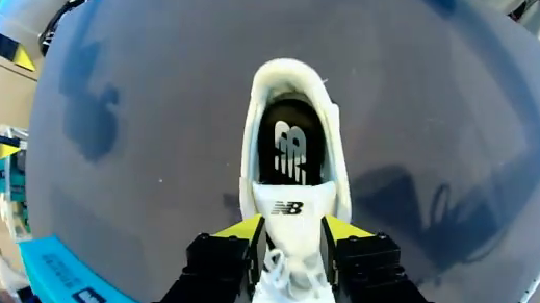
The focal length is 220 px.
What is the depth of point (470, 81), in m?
0.244
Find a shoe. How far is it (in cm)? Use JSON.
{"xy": [293, 179], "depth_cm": 20.4}
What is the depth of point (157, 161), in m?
0.251
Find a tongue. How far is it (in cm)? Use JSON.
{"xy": [291, 209], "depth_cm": 14.0}
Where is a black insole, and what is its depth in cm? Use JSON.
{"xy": [291, 136], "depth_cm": 20.3}
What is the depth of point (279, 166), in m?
0.205
